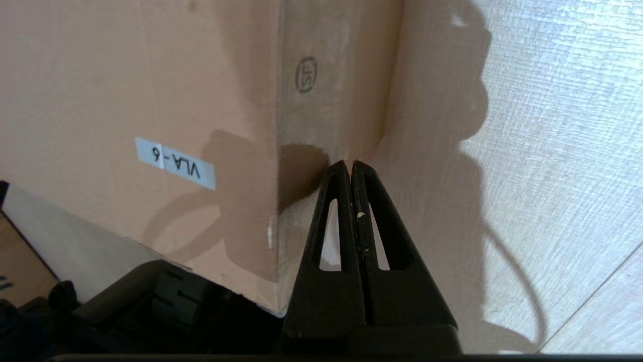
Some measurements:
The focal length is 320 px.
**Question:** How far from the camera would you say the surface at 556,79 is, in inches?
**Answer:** 7.2 inches

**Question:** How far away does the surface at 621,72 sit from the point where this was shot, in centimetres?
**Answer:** 16.8 centimetres

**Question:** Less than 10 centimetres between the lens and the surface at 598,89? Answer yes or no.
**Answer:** No

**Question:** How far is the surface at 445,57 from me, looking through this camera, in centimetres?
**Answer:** 19.9 centimetres

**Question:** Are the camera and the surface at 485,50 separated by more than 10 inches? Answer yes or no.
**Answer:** No

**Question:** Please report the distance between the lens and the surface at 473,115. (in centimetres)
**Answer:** 21.1 centimetres

